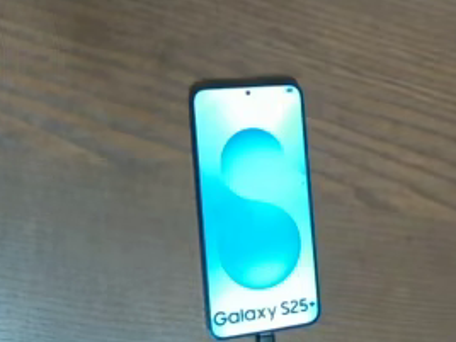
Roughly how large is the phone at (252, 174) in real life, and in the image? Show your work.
Real size ≈ 15.9 cm
Opposite edges: (245, 81), (264, 330)
Size in the image = √((264 - 245)² + (330 - 81)²) = 250 px
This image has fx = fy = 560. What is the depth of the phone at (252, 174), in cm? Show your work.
Depth = focal length × real size / size in the image = 560 × 15.9 / 250 = 35.6 cm
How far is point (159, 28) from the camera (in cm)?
35.1
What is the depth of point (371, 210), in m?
0.386
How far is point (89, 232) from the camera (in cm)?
33.2
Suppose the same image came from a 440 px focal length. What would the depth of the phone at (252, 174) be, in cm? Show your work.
Depth = focal length × real size / size in the image = 440 × 15.9 / 250 = 28.0 cm
